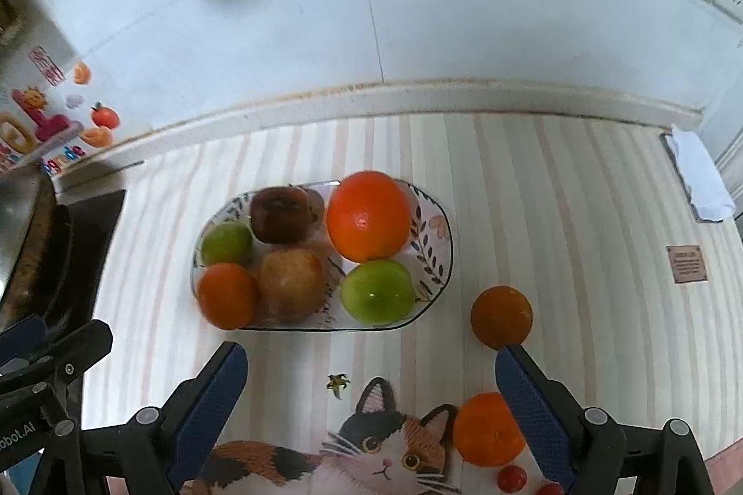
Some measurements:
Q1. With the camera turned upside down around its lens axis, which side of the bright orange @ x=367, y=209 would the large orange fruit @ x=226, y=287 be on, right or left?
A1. right

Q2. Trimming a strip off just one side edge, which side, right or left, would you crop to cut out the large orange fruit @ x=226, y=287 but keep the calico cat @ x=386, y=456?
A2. left

